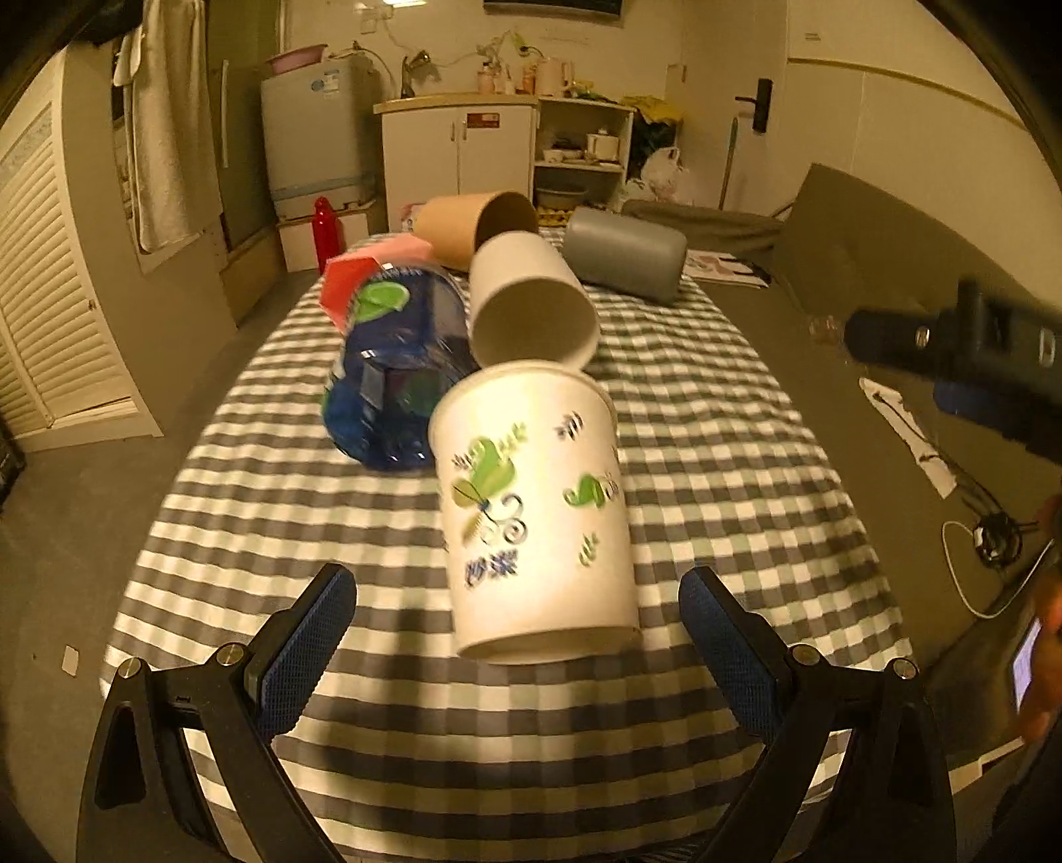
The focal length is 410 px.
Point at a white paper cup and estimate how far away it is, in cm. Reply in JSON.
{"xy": [539, 567], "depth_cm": 9.8}
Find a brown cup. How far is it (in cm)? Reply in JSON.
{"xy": [458, 223], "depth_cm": 29.9}
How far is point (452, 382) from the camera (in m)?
0.160
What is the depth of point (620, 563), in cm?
10.6
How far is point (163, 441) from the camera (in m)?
0.891
